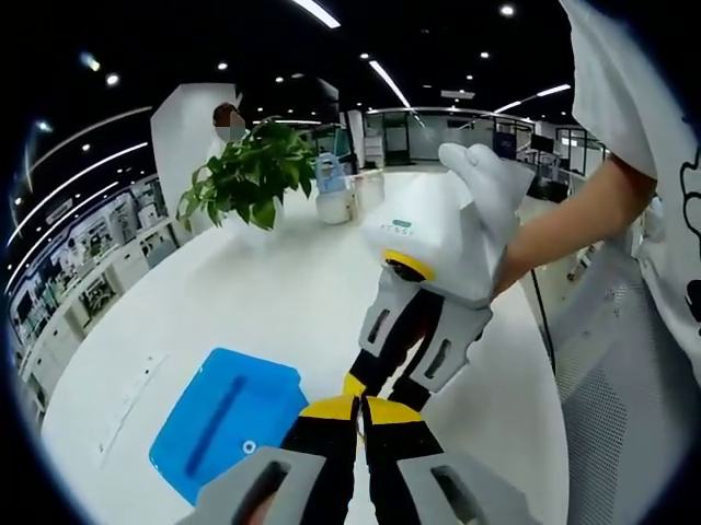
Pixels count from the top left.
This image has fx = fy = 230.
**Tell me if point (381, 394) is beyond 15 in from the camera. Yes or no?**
no

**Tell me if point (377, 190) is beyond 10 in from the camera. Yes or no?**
yes

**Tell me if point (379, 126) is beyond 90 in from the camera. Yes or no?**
yes

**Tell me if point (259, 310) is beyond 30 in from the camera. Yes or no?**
no

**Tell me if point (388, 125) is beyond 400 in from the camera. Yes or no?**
no

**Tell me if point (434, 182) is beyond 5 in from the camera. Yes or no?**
no

